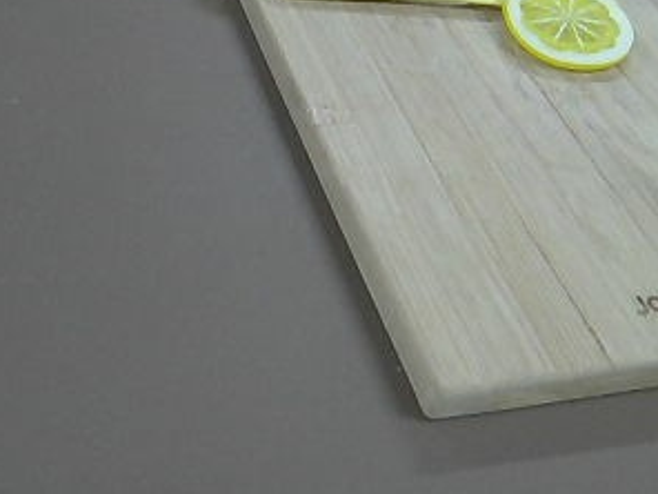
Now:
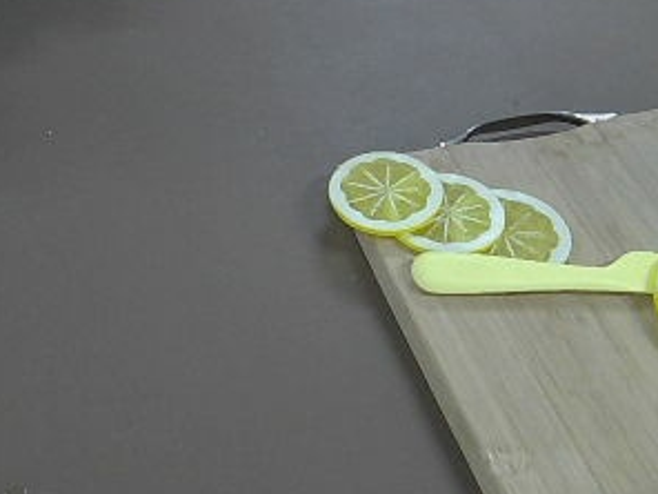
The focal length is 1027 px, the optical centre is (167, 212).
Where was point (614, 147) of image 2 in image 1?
out of view
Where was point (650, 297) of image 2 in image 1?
[499, 8]
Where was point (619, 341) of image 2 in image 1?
[462, 40]
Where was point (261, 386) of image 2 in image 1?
[105, 65]
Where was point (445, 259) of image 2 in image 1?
out of view
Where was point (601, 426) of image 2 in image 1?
[430, 97]
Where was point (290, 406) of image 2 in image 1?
[130, 81]
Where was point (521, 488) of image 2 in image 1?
[339, 134]
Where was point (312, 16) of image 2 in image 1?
out of view
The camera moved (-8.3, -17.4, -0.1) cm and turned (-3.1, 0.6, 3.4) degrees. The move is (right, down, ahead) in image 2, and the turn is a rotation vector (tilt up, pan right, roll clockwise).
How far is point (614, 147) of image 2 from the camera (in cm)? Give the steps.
Match in image 1: out of view, so can't triangulate
Depth by eye ≈ 56.6 cm
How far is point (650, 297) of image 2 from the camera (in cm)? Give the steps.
Match in image 1: (499, 8)
Lens distortion: small
Corrected for the turn = (499, 8) rotated by (3.1, -0.6, -3.4) degrees = (477, -69)
Shift in y = -69 - 297 = -366 px
Pixels from centre = -69 - 212 = -281 px
Depth = (focal length * move down - pixels from centre * move ahead) / shift = (1027 * (-17.4) - (-281) * (-0.1)) / (-366) = (-17869.8 - 28.1) / (-366) = -17897.9 / (-366) = 48.9 cm
